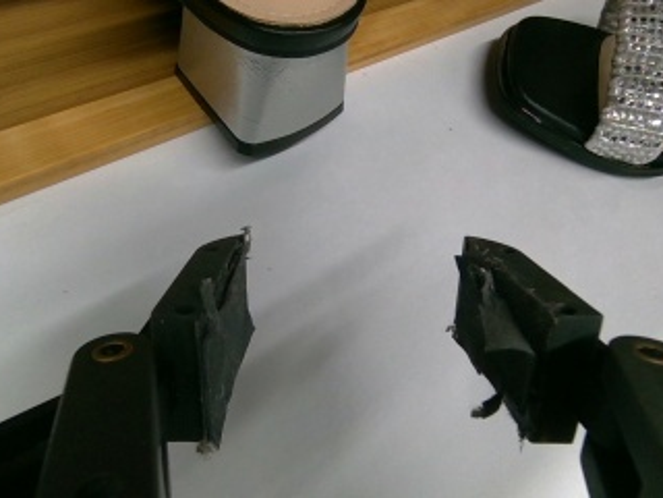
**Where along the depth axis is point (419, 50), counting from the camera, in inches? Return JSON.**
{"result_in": 9.0}

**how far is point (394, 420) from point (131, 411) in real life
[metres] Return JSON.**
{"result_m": 0.108}

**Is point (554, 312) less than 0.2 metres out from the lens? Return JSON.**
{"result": true}

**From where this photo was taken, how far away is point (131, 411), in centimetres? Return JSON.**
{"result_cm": 5.6}

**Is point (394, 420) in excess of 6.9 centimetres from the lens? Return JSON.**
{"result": true}

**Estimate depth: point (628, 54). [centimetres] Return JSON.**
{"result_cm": 20.2}

